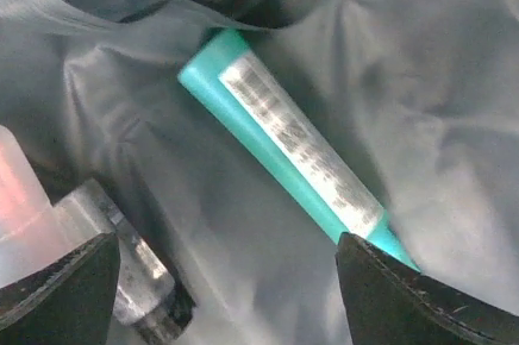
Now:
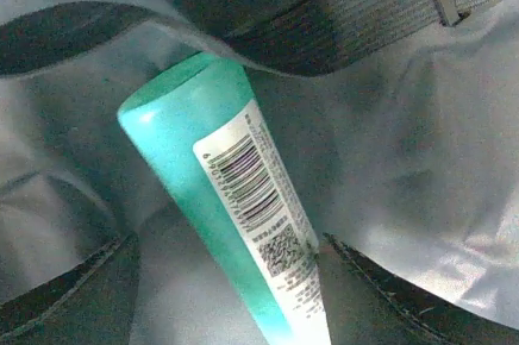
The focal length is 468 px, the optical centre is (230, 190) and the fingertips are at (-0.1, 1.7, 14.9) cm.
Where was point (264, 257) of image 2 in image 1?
[282, 141]
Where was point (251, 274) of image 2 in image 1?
[277, 154]
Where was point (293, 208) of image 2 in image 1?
[293, 109]
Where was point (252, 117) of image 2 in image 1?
[250, 57]
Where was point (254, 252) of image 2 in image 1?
[273, 138]
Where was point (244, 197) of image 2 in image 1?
[257, 102]
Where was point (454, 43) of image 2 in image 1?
out of view
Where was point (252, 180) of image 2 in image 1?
[259, 91]
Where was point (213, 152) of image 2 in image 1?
[232, 79]
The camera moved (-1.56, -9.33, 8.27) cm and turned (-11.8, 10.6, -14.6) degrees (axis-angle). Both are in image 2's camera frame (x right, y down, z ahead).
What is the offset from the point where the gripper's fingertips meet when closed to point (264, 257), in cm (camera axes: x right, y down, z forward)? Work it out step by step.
Same point in image 1: (282, 141)
Lens distortion: small
Without the rotation = (282, 141) rotated by (11.8, -10.6, 14.6) degrees = (220, 46)
Parallax in y = 46 - 257 = -211 px
Pixels from centre = 46 - 190 = -144 px
Depth = (focal length × move down - pixels from centre × move ahead) / parallax = (468 × (-9.33) - (-144) × 8.27) / (-211) = (-4366.44 - (-1190.88)) / (-211) = -3175.56 / (-211) = 15.1 cm
Right of the camera = (x - centre x) × depth / focal length = (264 - 230) × 15.1 / 468 = 1.1 cm
Down from the camera = (y - centre y) × depth / focal length = (257 - 190) × 15.1 / 468 = 2.2 cm
Offset = (right, down, depth) - fingertips = (1.1, 2.2, 15.1) - (-0.1, 1.7, 14.9) = (1.2, 0.5, 0.2) cm
Would the fingertips close on that exact spot? yes
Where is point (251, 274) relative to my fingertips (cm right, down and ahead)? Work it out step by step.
Same point in image 1: (277, 154)
Lens distortion: small
Without the rotation = (277, 154) rotated by (11.8, -10.6, 14.6) degrees = (211, 58)
Parallax in y = 58 - 274 = -216 px
Pixels from centre = 58 - 190 = -132 px
Depth = (focal length × move down - pixels from centre × move ahead) / parallax = (468 × (-9.33) - (-132) × 8.27) / (-216) = (-4366.44 - (-1091.64)) / (-216) = -3274.8 / (-216) = 15.2 cm
Right of the camera = (x - centre x) × depth / focal length = (251 - 230) × 15.2 / 468 = 0.7 cm
Down from the camera = (y - centre y) × depth / focal length = (274 - 190) × 15.2 / 468 = 2.7 cm
Offset = (right, down, depth) - fingertips = (0.7, 2.7, 15.2) - (-0.1, 1.7, 14.9) = (0.8, 1.0, 0.3) cm
Would the fingertips close on that exact spot? yes
